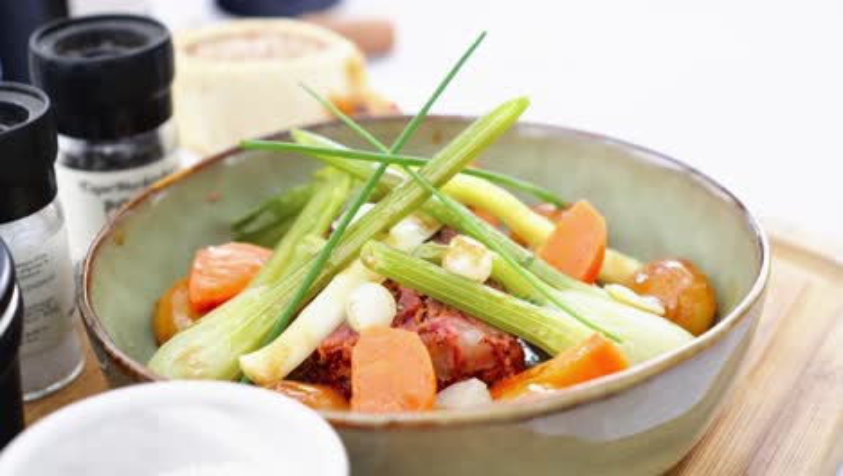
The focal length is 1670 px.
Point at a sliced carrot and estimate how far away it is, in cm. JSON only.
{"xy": [562, 370], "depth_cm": 50.9}
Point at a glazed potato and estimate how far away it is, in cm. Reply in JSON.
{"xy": [678, 292], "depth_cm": 56.8}
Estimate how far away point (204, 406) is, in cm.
45.1
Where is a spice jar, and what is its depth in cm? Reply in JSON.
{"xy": [107, 112], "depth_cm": 63.2}
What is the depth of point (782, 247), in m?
0.657
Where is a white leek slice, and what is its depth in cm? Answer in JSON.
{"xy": [326, 311], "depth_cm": 54.0}
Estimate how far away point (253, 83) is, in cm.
84.4
